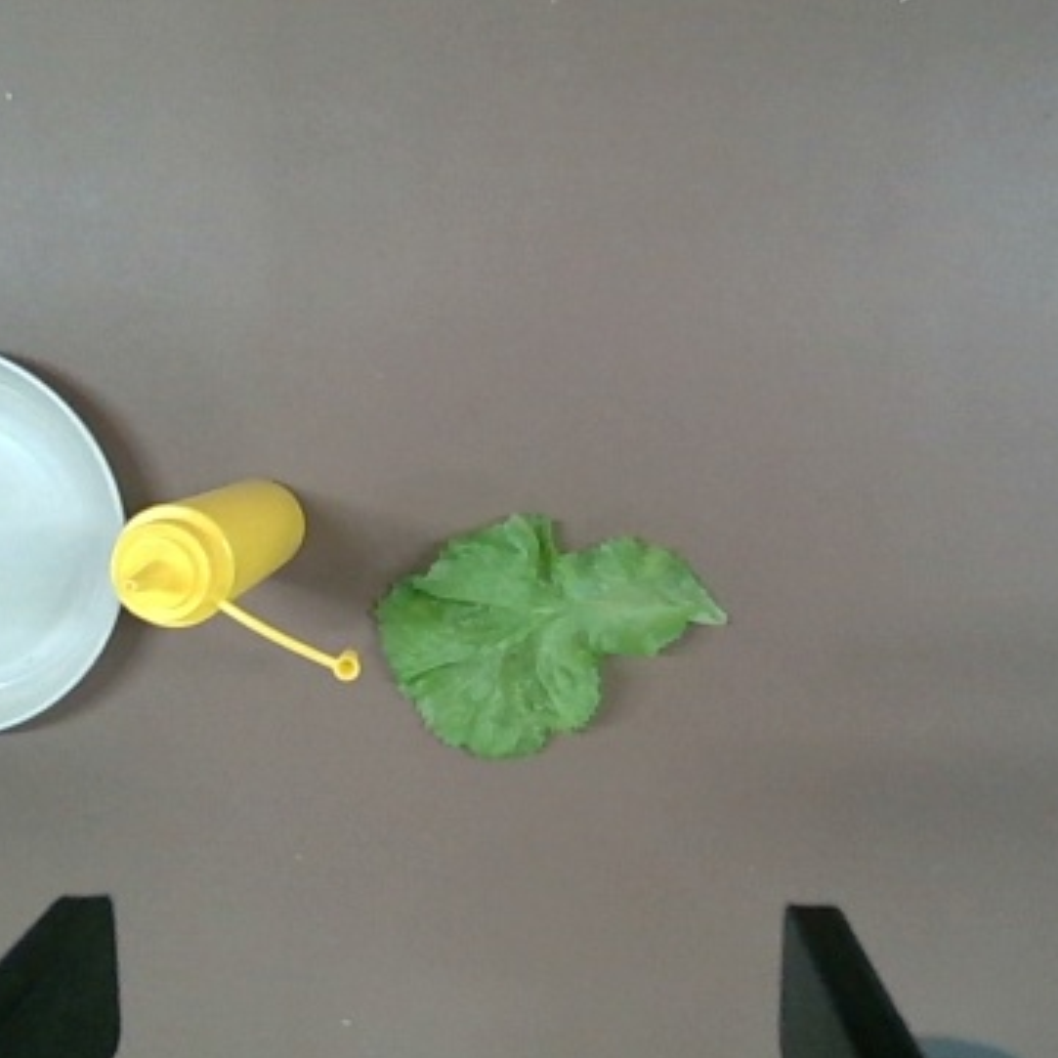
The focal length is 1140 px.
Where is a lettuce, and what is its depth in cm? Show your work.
Pixel: (534, 631)
Opposite edges: (416, 709), (641, 541)
Apparent span = sqrt((641 - 416)^2 + (709 - 541)^2) = 281 px
Physical span ≈ 14.1 cm
Depth = focal length * physical span / apparent span = 1140 * 14.1 / 281 = 57.2 cm
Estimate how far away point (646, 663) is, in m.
0.575
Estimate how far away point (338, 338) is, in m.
0.557
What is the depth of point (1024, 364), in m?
0.552
